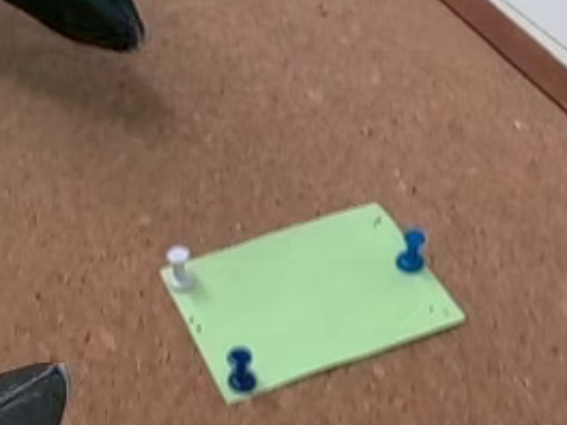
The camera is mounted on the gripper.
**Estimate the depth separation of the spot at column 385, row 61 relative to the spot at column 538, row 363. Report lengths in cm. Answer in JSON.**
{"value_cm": 9.6}

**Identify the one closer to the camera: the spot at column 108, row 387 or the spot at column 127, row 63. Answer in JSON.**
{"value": "spot at column 108, row 387"}

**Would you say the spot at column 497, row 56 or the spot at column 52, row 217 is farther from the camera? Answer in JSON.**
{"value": "spot at column 497, row 56"}

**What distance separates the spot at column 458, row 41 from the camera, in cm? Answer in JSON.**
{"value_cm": 34.5}

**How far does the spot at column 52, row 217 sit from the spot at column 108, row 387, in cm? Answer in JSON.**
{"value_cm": 6.6}

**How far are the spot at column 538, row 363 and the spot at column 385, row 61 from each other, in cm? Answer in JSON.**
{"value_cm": 14.3}

